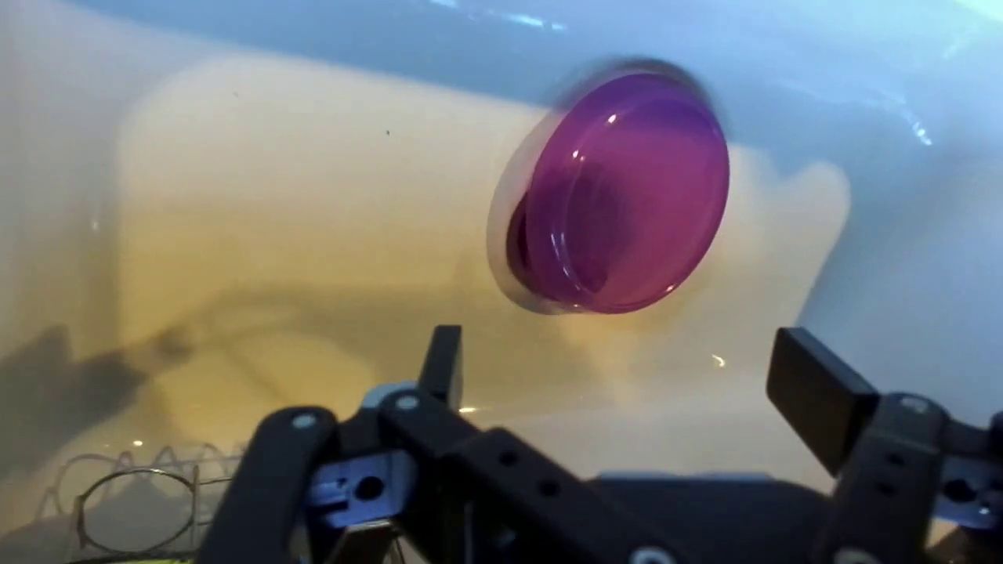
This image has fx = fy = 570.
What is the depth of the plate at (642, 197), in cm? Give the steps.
Actual size ≈ 17.7 cm
Edges: (576, 309), (677, 82)
Size in the image = √((677 - 576)² + (309 - 82)²) = 248 px
Distance = focal length × actual size / size in the image = 570 × 17.7 / 248 = 40.7 cm
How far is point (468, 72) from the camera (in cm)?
35.6
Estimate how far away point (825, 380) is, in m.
0.133
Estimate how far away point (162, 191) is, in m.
0.318
